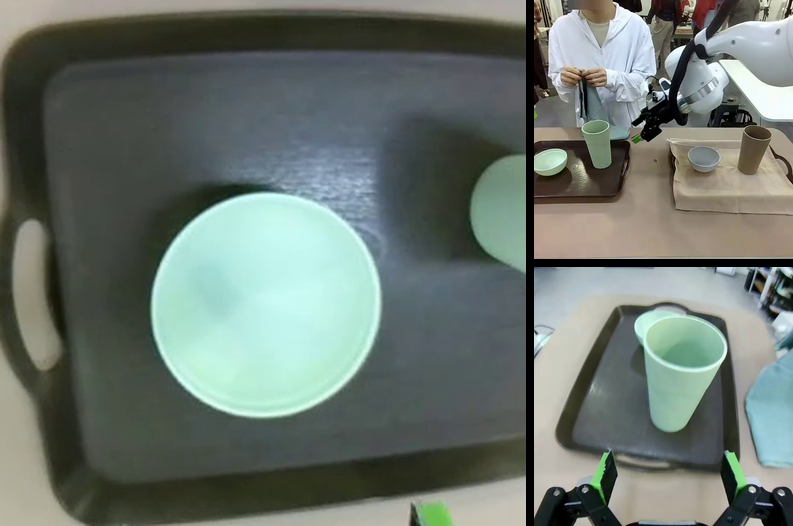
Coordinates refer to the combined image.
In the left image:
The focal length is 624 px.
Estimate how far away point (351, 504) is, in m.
0.41
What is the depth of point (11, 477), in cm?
37.7
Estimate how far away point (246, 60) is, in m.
0.34
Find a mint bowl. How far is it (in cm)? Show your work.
Position in the image: (267, 306)
Opposite edges: (150, 306), (380, 306)
Apparent span = 380 - 150 = 230 px
Physical span ≈ 12.6 cm
Depth = focal length × physical span / apparent span = 624 × 12.6 / 230 = 34.2 cm
